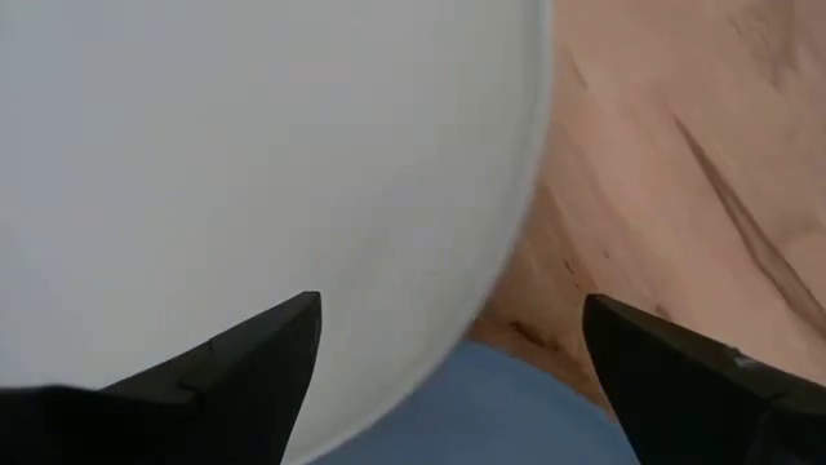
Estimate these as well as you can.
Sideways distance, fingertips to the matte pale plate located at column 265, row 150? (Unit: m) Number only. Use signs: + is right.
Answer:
-0.065
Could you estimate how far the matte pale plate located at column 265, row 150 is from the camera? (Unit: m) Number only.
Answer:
0.150
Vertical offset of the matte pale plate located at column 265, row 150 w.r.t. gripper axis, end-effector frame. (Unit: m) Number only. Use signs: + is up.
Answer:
0.031
